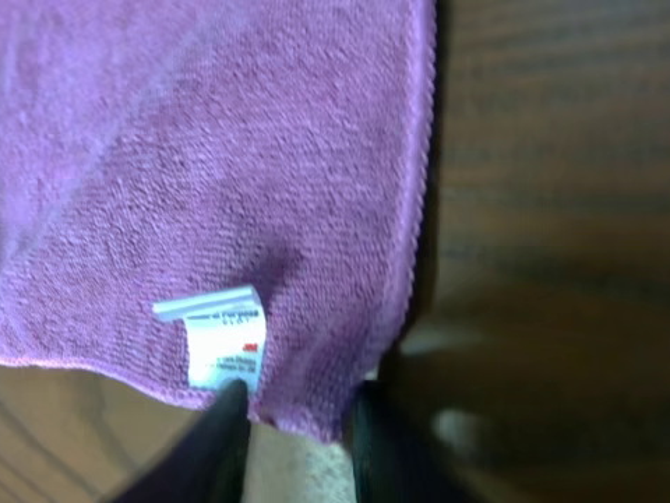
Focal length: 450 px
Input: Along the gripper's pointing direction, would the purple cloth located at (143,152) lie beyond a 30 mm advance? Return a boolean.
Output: True
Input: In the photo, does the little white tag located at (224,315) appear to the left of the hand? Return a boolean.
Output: True
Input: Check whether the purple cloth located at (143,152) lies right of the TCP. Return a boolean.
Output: False
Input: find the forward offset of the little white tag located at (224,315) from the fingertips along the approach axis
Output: 2.2 cm.
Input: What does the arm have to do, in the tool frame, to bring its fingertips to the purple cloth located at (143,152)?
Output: 4.4 cm to the left; 4.3 cm up; 5.3 cm forward.
